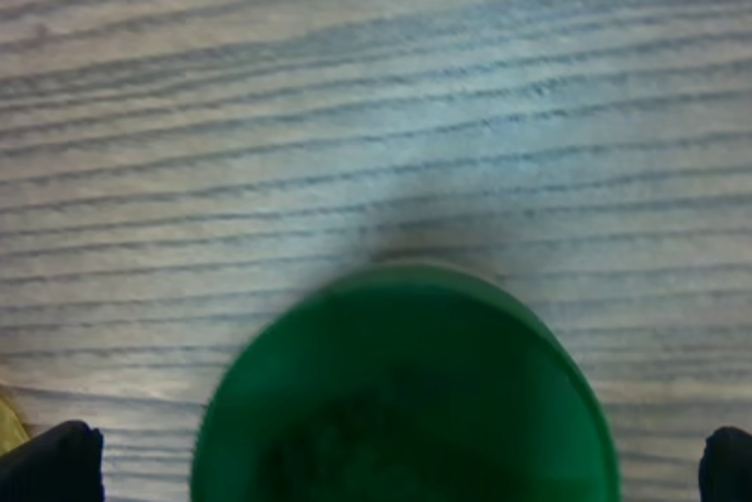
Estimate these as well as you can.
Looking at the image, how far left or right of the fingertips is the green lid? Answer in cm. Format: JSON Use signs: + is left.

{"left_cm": 0.1}

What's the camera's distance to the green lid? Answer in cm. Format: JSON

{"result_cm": 8.9}

